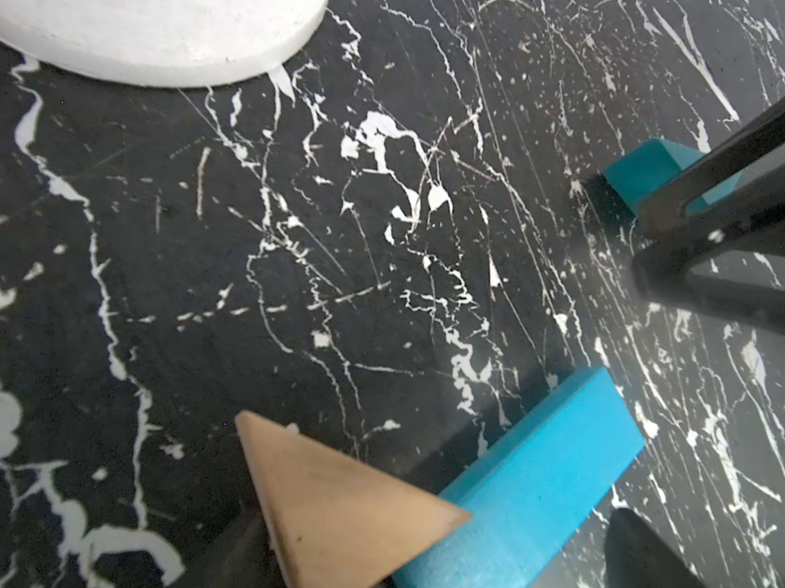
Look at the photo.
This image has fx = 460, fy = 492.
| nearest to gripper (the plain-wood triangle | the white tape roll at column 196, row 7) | plain-wood triangle |
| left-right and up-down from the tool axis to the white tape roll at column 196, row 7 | left by 2.8 inches, up by 3.7 inches |
